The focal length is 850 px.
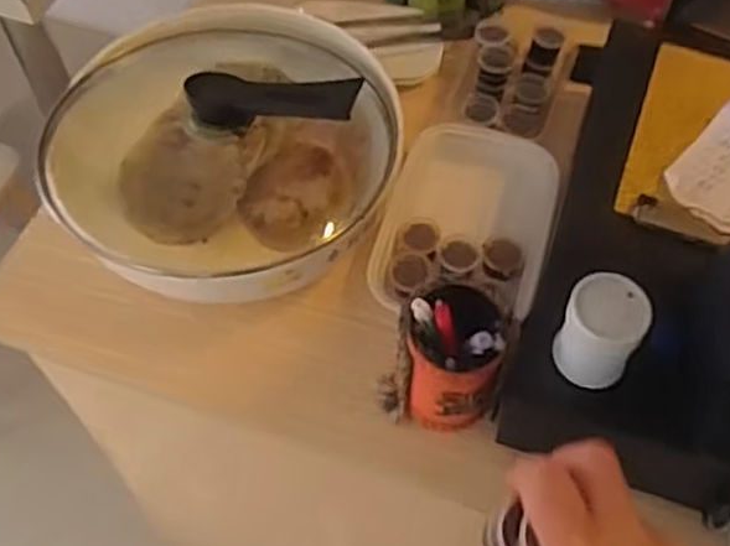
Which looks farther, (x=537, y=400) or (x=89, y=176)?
(x=89, y=176)

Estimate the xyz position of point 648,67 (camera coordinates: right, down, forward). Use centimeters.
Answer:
(26.4, -19.1, 76.4)

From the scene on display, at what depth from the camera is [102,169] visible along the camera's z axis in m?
0.804

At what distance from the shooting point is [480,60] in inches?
33.66

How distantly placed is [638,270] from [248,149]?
37.4 cm

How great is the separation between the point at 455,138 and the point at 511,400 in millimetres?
286

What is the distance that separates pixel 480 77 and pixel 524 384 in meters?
0.347

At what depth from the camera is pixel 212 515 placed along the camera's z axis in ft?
4.167

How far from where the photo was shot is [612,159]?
0.726m

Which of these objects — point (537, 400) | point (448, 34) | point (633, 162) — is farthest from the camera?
point (448, 34)

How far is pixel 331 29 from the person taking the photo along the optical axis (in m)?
0.788

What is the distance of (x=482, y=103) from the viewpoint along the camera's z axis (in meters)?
0.865

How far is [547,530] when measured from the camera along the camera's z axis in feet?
1.272

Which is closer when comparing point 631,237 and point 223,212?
point 631,237

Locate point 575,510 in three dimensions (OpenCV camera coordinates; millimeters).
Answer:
(94, 103, 390)

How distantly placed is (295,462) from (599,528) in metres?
0.848

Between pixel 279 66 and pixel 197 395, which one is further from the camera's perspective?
pixel 197 395

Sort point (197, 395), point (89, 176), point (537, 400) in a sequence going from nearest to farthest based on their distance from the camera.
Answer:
point (537, 400)
point (89, 176)
point (197, 395)

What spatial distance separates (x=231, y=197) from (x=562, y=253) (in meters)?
0.306

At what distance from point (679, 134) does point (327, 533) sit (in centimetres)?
77.5

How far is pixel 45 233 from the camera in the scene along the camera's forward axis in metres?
0.810

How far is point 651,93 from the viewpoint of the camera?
75.2 centimetres

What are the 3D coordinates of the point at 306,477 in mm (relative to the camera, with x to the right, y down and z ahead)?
(-77, 272, 1208)
